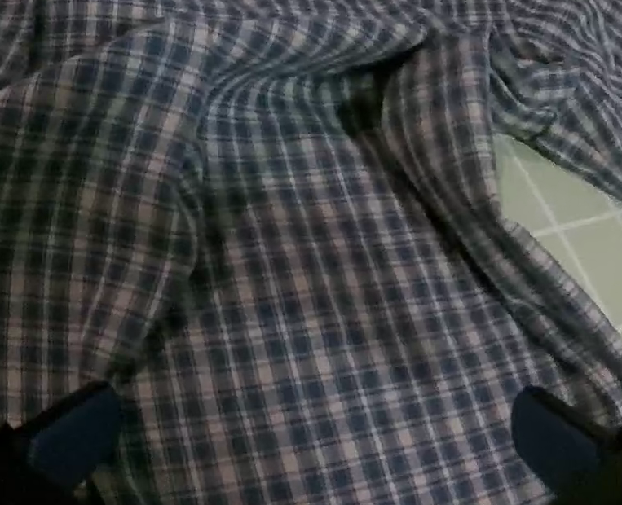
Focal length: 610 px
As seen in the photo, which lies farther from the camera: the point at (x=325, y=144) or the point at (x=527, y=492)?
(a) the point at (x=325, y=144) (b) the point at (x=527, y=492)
(a)
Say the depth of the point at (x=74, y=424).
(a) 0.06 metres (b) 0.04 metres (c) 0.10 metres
(c)
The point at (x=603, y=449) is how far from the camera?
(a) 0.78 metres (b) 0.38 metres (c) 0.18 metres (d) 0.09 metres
(d)
